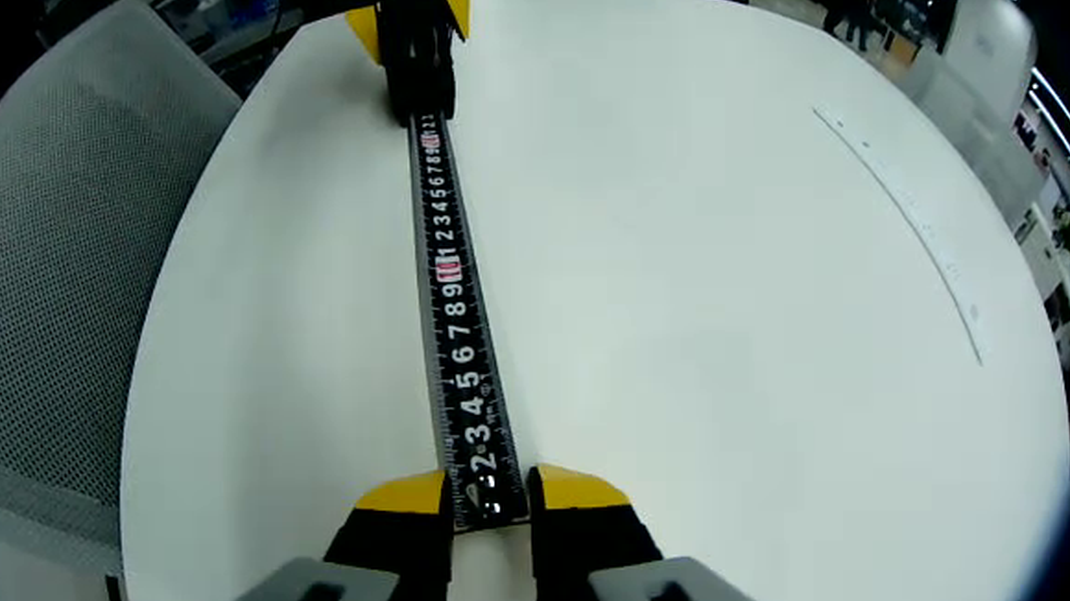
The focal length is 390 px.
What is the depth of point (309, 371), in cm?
15.4
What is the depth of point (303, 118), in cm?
27.5
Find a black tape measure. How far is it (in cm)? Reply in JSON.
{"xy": [471, 413], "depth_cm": 12.8}
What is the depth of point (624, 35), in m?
0.343
